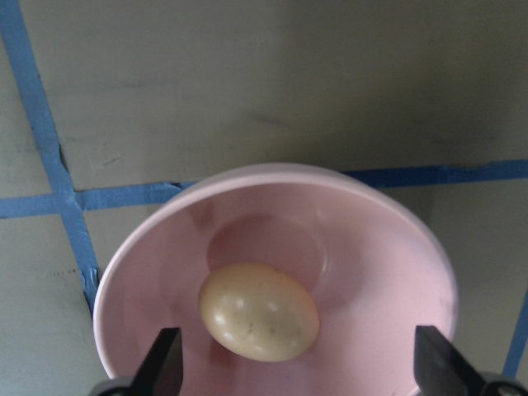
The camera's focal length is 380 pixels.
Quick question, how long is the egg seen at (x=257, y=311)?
2.2 in.
